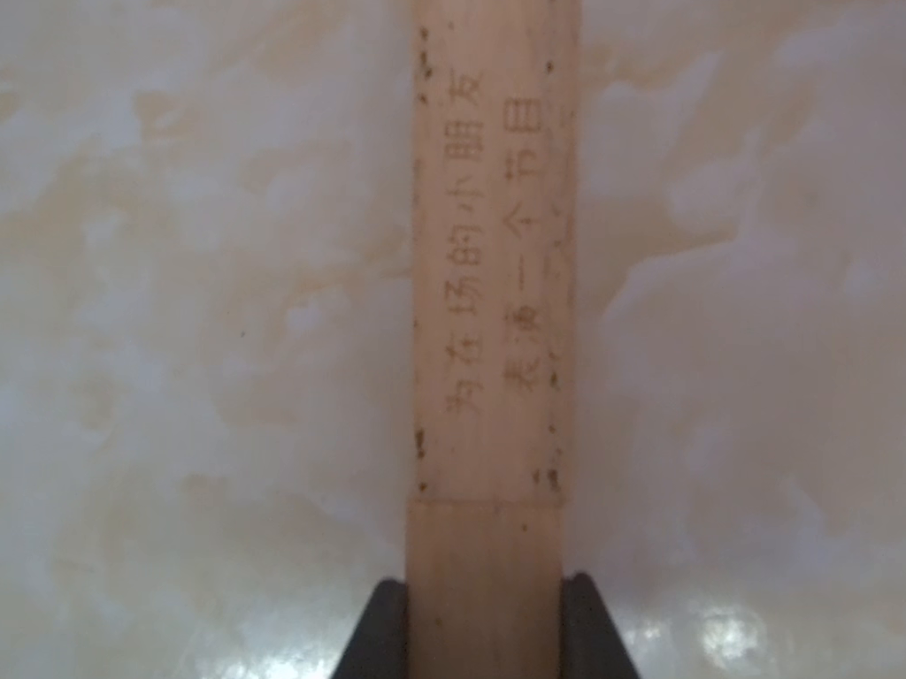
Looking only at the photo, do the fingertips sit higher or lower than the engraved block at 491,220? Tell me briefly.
In the photo, the fingertips appear lower than the engraved block at 491,220.
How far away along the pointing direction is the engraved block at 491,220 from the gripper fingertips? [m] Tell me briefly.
Approximately 0.018 metres.
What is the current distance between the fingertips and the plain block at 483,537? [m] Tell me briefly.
Roughly 0.016 metres.
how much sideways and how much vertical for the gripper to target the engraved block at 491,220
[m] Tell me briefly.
0.002 metres right and 0.056 metres up, roughly.
